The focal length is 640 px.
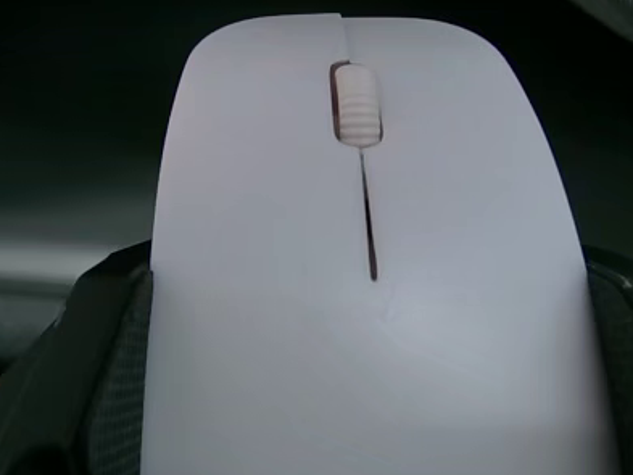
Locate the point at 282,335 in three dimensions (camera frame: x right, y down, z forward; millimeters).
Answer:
(-4, 12, 77)

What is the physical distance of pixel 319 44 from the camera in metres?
0.101

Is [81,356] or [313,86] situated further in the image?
[313,86]

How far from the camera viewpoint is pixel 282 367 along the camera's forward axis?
0.076 meters

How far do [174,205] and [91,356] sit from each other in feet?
0.085

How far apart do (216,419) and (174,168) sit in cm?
3.6

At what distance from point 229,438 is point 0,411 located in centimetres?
2.4

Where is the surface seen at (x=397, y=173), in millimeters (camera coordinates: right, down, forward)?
(11, -9, 87)

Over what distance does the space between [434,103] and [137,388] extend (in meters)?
0.057

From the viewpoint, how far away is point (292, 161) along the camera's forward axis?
88 millimetres

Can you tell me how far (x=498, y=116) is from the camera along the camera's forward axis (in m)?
0.094

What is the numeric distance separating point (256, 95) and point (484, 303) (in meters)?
0.044

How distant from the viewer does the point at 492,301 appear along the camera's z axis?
0.263ft

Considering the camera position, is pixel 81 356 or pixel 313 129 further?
pixel 313 129

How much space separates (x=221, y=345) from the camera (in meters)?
0.076

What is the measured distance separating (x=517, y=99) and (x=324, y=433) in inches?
2.27

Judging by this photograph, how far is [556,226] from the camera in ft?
0.280

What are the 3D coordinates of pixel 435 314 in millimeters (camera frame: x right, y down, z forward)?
(15, 9, 79)

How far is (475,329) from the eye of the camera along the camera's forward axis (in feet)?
0.258

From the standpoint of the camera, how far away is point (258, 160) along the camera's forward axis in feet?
0.289
